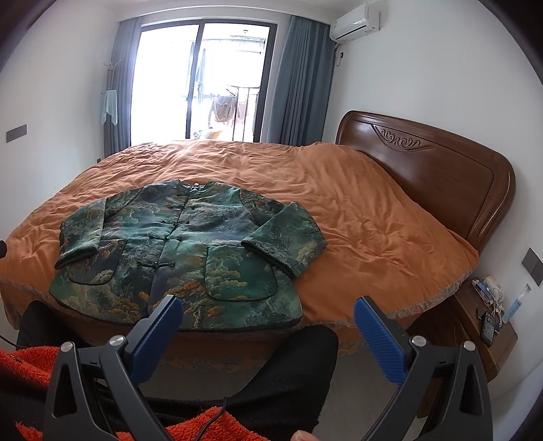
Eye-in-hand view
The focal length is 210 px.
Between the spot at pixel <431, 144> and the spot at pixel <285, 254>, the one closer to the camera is the spot at pixel <285, 254>.
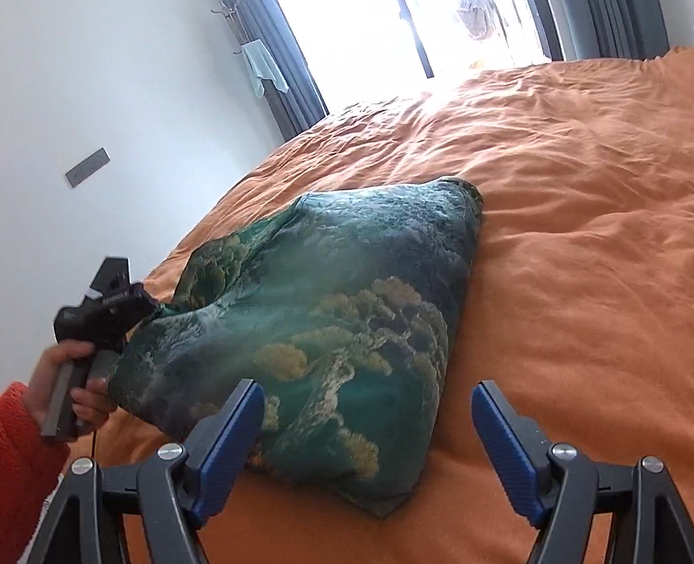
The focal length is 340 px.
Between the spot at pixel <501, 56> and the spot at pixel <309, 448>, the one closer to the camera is the spot at pixel <309, 448>.
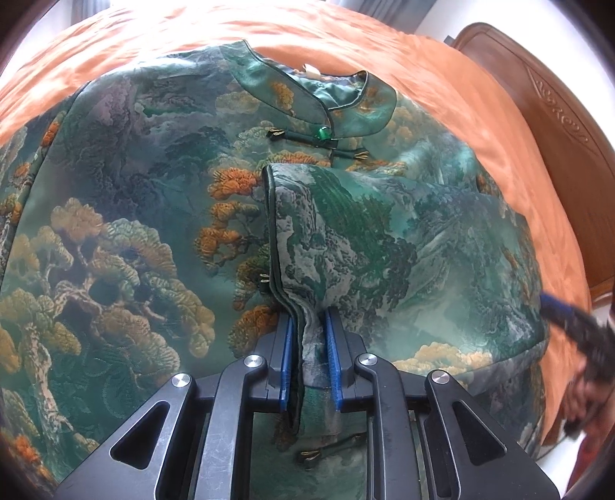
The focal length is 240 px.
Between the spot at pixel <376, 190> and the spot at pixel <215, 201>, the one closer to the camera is the spot at pixel <215, 201>.
